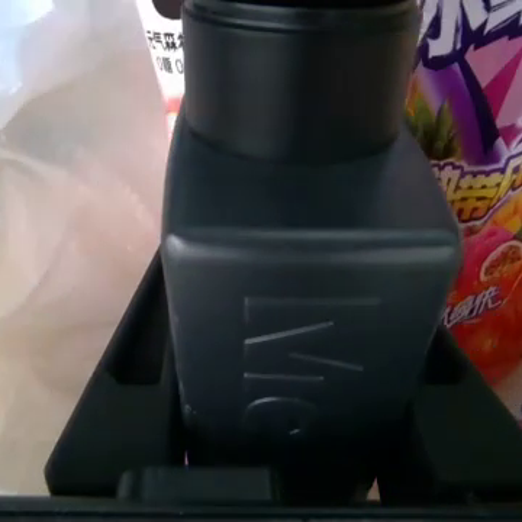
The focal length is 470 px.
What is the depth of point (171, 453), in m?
0.070
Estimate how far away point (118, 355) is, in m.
0.084
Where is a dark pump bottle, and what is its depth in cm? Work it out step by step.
Location: (311, 248)
Edges: (163, 234), (458, 234)
Apparent span = 458 - 163 = 295 px
Actual span ≈ 3.4 cm
Depth = focal length × actual span / apparent span = 470 × 3.4 / 295 = 5.4 cm
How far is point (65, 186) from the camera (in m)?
0.184
